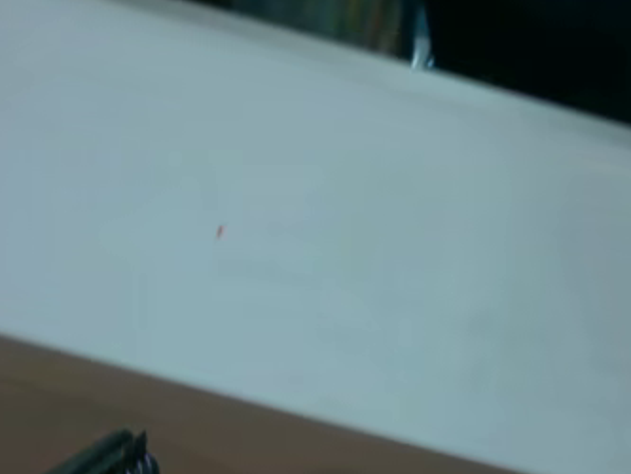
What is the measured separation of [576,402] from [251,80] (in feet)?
1.526

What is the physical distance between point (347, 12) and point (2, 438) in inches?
18.92

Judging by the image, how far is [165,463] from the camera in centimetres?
53.0

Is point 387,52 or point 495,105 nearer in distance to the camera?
point 495,105

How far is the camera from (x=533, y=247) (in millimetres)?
593

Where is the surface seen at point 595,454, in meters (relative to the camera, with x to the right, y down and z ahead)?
(0.297, 0.232, 0.609)

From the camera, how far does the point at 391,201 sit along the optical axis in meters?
0.612

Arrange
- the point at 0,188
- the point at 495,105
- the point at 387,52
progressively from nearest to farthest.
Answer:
1. the point at 495,105
2. the point at 387,52
3. the point at 0,188

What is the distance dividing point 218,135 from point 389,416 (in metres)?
0.334

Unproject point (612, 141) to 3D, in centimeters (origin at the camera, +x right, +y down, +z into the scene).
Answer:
(29.2, -9.5, 56.8)

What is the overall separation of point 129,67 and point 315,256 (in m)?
0.256

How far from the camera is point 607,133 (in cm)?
56.9

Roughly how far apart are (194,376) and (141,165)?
221mm

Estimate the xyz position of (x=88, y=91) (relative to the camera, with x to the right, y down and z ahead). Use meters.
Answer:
(-0.216, -0.141, 0.649)

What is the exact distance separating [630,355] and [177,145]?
0.506 metres

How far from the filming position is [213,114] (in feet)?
2.072

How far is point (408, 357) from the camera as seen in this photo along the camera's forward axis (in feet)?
2.065

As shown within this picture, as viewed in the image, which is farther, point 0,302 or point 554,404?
point 0,302

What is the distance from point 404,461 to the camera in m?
0.603

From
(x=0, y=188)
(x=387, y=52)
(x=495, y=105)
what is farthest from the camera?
(x=0, y=188)

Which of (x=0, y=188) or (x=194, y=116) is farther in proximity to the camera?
(x=0, y=188)

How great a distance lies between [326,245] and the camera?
629 mm

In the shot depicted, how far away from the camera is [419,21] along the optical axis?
0.619 m
